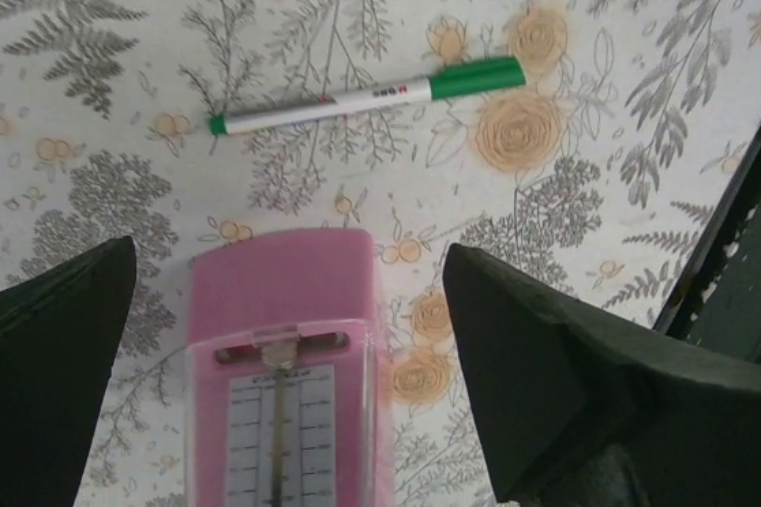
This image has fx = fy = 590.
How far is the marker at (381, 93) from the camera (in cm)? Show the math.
Real span ~ 13.9 cm
Opposite edges: (209, 125), (520, 69)
Span in pixels = sqrt((520 - 209)**2 + (125 - 69)**2) = 316 px
Depth = focal length * real span / span in pixels = 590 * 13.9 / 316 = 26.0 cm
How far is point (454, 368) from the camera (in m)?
0.32
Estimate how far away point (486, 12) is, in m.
0.25
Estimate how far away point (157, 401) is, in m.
0.34
